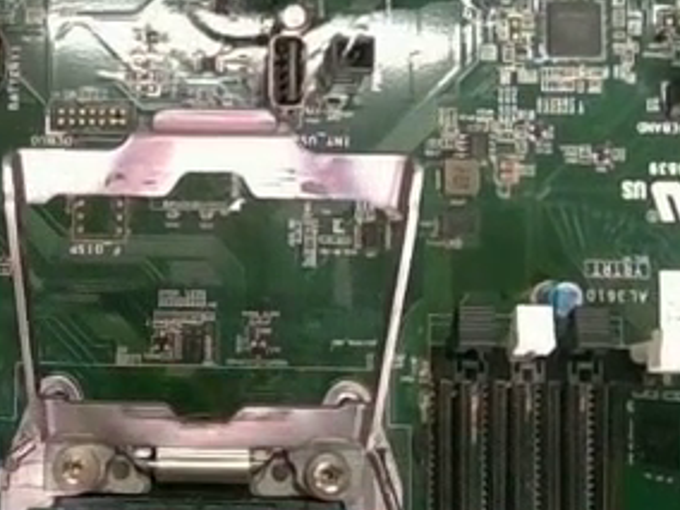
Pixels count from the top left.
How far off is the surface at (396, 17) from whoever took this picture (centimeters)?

19.3 centimeters

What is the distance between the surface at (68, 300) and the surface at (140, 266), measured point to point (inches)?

0.6 inches

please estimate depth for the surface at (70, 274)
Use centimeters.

17.7 centimeters

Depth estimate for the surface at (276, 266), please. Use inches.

7.2 inches

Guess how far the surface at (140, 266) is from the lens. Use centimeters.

17.9 centimeters

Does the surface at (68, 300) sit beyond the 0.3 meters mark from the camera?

no

